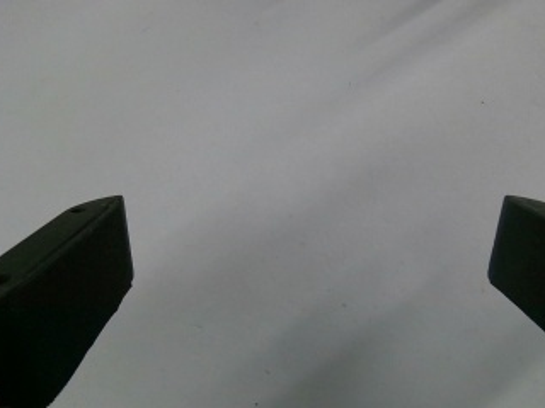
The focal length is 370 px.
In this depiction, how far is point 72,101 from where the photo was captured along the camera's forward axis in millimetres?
215

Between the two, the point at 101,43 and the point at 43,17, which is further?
the point at 43,17

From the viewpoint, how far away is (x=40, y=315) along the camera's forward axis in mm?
63

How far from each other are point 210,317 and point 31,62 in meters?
0.21

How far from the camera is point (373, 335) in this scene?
0.14 meters

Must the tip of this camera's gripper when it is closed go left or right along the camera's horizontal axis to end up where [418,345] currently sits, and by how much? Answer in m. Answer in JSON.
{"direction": "right", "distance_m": 0.040}

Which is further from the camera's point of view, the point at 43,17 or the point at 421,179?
the point at 43,17

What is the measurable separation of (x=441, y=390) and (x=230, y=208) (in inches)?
4.26

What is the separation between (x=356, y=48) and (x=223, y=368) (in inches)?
6.66

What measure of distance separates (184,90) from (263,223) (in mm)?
93

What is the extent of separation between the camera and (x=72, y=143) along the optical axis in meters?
0.20

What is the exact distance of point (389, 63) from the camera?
189mm

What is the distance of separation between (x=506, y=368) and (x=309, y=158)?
0.366ft

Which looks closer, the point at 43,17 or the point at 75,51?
the point at 75,51

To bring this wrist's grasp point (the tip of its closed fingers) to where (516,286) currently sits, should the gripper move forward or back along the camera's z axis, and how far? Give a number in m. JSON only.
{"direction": "back", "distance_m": 0.027}

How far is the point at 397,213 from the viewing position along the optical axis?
154 millimetres

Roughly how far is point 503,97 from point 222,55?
14.7 centimetres

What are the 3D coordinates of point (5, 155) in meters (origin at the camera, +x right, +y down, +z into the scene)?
(-0.146, -0.027, 0.205)

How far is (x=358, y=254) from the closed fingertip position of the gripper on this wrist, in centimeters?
4.4

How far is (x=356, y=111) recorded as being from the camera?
0.18 m

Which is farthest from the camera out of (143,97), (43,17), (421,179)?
(43,17)

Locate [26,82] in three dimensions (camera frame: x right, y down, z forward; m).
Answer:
(-0.151, -0.075, 0.229)

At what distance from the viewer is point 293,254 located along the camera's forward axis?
154mm

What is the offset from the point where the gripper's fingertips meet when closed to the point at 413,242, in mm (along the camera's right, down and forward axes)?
(44, 8, 34)

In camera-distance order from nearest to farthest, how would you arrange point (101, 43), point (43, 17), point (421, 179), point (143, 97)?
point (421, 179) → point (143, 97) → point (101, 43) → point (43, 17)

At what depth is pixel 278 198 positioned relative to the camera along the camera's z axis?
0.17 metres

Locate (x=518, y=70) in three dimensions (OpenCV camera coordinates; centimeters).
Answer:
(12.0, -6.5, 17.5)
